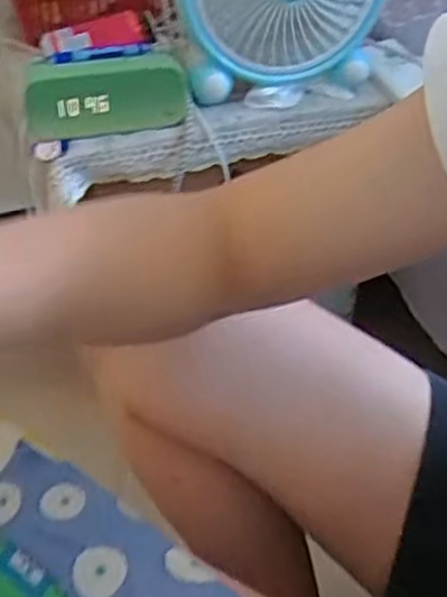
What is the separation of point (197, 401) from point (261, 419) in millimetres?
46

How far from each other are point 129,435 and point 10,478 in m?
0.193

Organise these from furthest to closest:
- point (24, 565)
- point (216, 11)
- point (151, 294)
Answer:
point (216, 11)
point (151, 294)
point (24, 565)

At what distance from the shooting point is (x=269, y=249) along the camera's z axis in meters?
0.350

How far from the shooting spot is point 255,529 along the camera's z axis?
1.717 feet

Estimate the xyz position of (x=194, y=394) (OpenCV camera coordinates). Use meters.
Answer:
(-0.019, 0.062, 0.500)

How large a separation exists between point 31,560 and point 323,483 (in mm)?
285

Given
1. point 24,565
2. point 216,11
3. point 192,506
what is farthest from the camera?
point 216,11

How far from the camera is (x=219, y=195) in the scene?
1.109ft

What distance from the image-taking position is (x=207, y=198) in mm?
333

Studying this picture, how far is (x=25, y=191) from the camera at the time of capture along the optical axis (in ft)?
3.626

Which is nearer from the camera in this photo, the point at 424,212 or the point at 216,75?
the point at 424,212

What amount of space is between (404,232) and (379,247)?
0.046 ft

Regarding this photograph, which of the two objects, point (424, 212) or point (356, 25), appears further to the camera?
point (356, 25)

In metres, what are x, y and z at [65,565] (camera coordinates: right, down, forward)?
(-0.057, 0.095, 0.281)

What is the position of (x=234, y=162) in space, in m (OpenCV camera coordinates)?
(0.012, -0.140, 0.772)

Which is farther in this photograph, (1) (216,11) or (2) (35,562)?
(1) (216,11)

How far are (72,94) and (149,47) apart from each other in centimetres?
9.2

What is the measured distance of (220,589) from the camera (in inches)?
10.90

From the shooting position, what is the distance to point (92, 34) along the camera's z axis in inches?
28.78

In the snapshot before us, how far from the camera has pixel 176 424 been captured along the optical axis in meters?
0.504

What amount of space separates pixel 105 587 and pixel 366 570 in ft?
0.987

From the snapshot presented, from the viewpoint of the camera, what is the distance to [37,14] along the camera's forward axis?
81.4 centimetres
